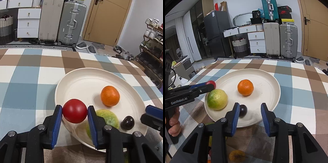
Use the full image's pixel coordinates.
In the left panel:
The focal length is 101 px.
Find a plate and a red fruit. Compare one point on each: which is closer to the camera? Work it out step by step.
Plate: at (77, 76), depth ≈ 22.5 cm
Red fruit: at (75, 113), depth ≈ 11.4 cm
Compare the depths: 11.4 < 22.5
Answer: red fruit
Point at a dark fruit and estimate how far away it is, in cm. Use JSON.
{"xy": [127, 122], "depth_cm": 15.1}
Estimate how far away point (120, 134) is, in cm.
6.7
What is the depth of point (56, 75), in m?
0.238
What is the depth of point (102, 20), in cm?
180.5
